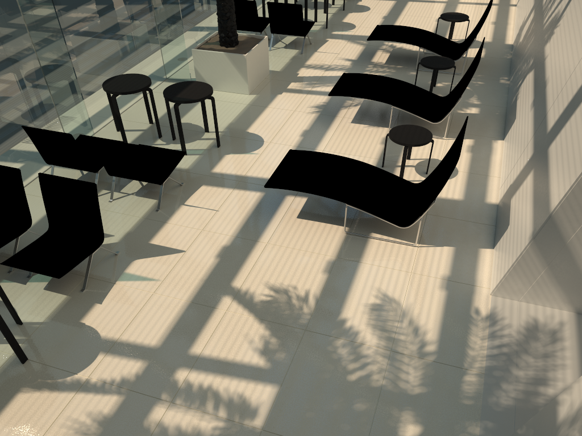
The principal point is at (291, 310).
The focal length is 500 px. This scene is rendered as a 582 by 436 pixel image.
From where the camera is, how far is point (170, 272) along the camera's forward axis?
17.5 ft

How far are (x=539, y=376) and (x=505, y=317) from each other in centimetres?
72

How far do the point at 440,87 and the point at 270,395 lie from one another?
7.02 metres

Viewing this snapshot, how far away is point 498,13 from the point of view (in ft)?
38.2

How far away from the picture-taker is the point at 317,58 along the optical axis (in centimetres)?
973

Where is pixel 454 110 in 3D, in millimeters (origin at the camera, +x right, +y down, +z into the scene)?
(2648, -3219, 8002)

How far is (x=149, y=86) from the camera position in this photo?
699 centimetres

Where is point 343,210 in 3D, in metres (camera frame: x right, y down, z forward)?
(0.64, -1.23, 6.09)

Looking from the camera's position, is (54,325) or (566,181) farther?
(54,325)

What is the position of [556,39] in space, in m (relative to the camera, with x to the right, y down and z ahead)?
(3.49, -3.56, 6.51)

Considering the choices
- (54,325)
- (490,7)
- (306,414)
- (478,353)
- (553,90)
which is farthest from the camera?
(490,7)

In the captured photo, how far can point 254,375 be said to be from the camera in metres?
4.35

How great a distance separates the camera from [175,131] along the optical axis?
7.62 m

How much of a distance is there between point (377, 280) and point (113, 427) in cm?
292

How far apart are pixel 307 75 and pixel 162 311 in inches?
246

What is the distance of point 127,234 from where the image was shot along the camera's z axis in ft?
19.0

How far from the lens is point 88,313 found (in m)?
4.91

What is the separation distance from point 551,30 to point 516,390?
5740mm

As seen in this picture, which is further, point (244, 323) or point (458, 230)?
point (458, 230)

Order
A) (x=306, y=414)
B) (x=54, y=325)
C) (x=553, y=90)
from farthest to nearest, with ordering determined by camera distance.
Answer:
1. (x=553, y=90)
2. (x=54, y=325)
3. (x=306, y=414)

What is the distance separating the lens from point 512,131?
6.96m

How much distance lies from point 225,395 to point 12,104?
15.6ft

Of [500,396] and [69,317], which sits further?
[69,317]
